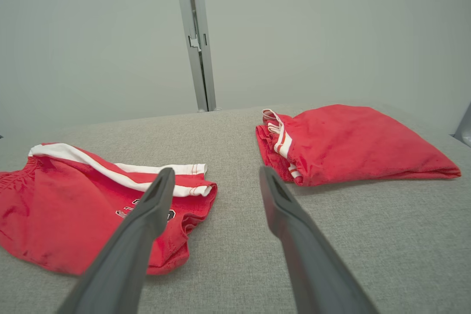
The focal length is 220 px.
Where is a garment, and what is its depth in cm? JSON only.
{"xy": [342, 143], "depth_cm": 27.5}
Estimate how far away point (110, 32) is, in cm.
75.2
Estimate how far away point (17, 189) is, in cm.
27.6
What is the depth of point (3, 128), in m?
0.98
